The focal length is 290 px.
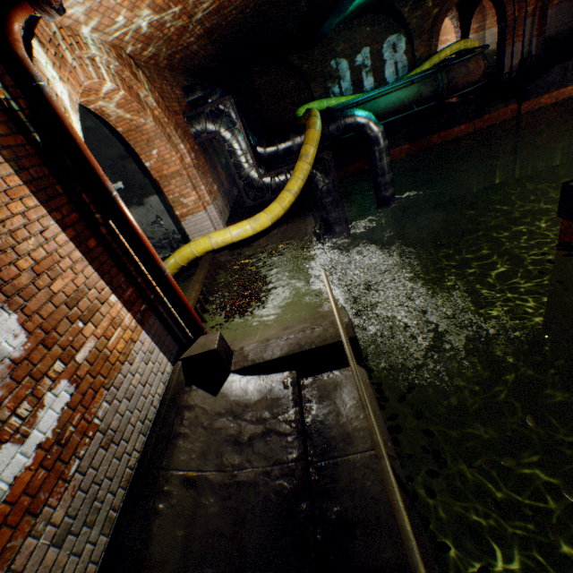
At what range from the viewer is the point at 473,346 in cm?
871

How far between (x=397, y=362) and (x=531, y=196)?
12183mm

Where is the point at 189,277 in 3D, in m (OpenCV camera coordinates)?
(-2.59, -0.23, 7.64)

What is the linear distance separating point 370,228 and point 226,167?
8.79 m

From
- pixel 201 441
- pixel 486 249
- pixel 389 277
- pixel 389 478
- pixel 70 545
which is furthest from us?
pixel 486 249

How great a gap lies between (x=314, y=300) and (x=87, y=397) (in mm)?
3548

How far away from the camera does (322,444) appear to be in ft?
9.71

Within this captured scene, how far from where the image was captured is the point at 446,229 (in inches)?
576

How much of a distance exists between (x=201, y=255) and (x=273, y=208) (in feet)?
6.97

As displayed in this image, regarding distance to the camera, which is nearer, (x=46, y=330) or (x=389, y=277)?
(x=46, y=330)

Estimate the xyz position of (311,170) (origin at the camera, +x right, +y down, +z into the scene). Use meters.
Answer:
(0.70, -3.31, 8.19)

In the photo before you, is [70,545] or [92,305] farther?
[92,305]

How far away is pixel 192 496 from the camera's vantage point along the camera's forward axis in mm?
2641

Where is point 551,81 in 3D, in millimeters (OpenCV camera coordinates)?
(11716, -9060, 12688)

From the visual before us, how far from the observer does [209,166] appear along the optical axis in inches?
324

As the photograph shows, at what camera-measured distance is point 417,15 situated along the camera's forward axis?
12.5 meters

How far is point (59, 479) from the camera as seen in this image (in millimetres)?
2004

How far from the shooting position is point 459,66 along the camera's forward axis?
427 inches

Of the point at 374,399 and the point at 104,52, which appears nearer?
the point at 374,399

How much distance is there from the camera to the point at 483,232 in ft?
45.1

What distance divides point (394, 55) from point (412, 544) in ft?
59.5

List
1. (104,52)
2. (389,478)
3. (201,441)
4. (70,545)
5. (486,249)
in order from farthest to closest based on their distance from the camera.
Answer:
1. (486,249)
2. (104,52)
3. (201,441)
4. (70,545)
5. (389,478)

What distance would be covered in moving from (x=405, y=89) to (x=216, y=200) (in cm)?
900
